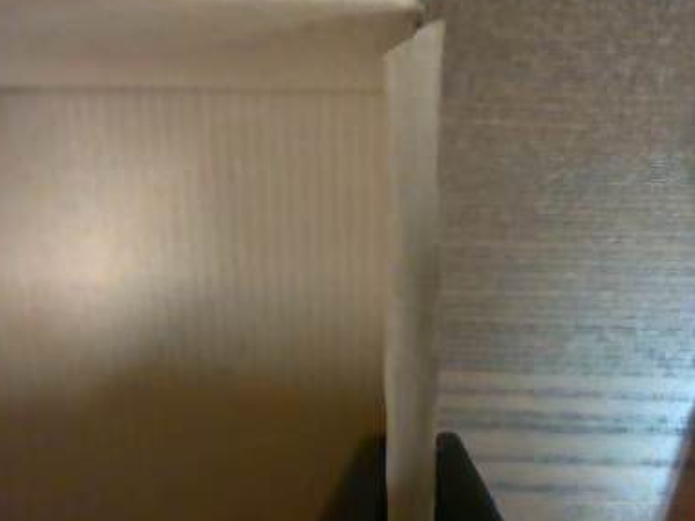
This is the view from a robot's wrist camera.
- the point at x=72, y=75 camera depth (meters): 0.15
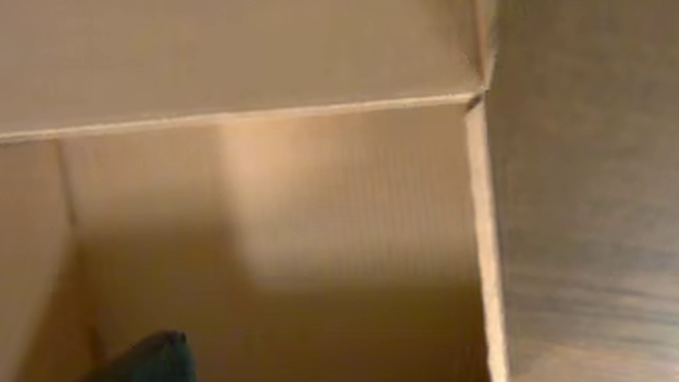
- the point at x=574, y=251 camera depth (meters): 0.26
